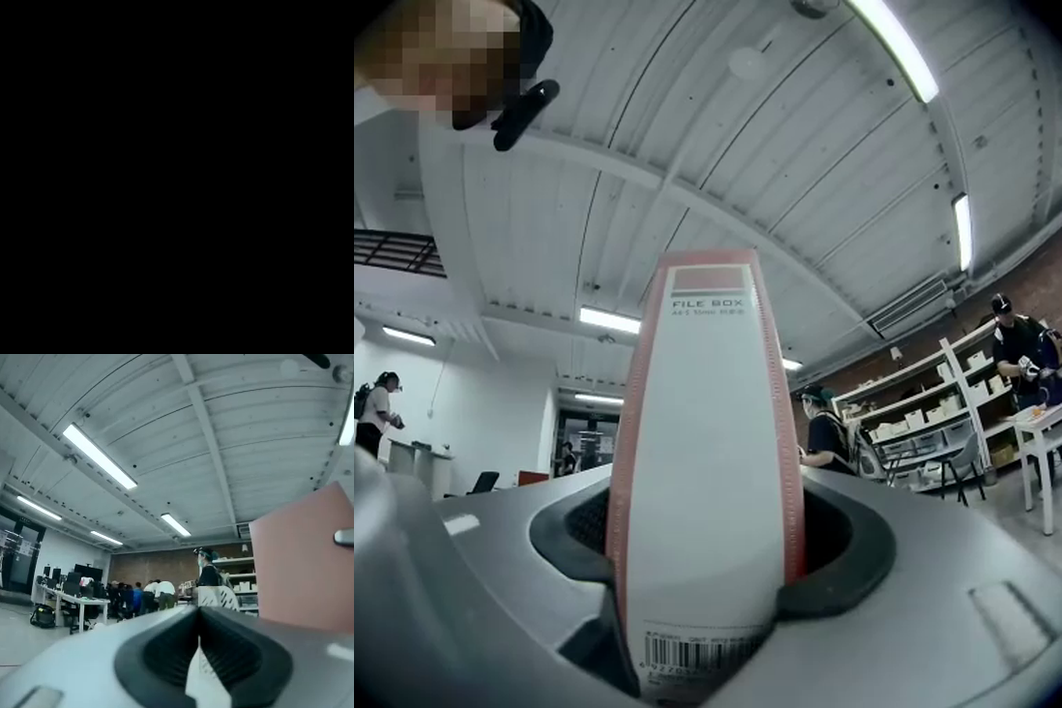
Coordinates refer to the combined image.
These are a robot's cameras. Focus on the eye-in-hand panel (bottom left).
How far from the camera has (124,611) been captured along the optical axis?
378.2cm

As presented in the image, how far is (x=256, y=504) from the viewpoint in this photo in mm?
2966

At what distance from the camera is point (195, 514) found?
355.2cm

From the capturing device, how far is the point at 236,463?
204.5 cm

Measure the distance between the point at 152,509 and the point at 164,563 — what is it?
203.2 cm

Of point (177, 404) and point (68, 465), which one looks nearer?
point (177, 404)

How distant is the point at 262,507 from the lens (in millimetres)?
3027

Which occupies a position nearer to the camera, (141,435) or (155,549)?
(141,435)

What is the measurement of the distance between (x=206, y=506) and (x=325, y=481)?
246.7cm

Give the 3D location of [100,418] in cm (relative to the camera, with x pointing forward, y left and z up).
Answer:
(150.0, 99.7, 140.5)

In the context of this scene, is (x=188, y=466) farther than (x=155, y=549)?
No

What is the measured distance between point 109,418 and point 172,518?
2074 mm

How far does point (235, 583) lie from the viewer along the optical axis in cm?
359.8

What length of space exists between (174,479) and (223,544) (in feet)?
8.95

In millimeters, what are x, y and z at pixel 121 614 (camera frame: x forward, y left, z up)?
(3933, 1711, -2477)

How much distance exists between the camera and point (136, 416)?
59.50 inches

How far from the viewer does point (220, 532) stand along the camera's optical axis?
14.071ft

